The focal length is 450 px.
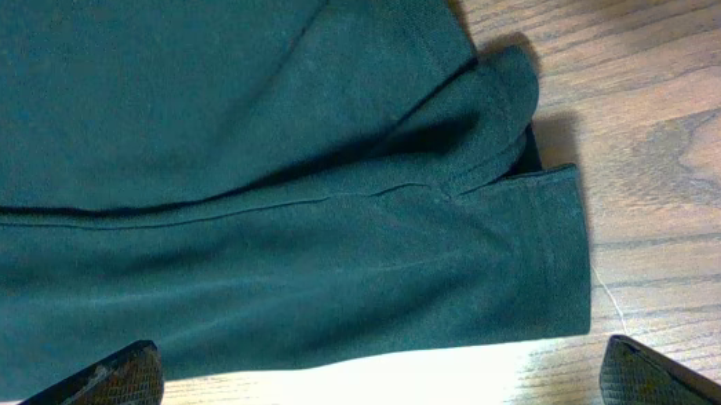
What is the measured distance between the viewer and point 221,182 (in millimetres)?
242

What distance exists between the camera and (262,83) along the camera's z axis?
0.220m

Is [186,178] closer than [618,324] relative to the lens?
No

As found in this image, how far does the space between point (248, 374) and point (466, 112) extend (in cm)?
20.5

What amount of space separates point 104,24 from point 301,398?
23.6cm

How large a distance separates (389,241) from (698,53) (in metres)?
0.152

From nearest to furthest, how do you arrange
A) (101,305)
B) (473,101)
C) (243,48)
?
1. (473,101)
2. (243,48)
3. (101,305)

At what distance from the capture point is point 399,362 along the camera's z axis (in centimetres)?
24.9

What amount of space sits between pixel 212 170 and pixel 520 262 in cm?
16.4

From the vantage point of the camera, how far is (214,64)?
224 mm

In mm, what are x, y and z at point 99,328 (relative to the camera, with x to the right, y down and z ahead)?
(-169, 82, 294)

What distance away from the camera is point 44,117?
260mm

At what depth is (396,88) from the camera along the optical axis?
20.3 centimetres

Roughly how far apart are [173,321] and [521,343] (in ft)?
0.674

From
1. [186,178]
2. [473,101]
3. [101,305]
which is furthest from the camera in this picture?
[101,305]

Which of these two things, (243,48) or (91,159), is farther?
(91,159)

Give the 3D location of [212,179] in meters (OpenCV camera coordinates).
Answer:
(-0.079, -0.012, 0.243)

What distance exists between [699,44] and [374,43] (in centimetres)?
13.0

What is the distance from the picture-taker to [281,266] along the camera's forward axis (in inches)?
9.66

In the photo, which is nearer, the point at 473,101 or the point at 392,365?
the point at 473,101

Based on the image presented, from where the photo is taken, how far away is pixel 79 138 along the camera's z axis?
25.8 centimetres

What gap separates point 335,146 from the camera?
0.219 meters

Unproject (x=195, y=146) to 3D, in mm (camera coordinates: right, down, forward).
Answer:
(-87, -29, 240)
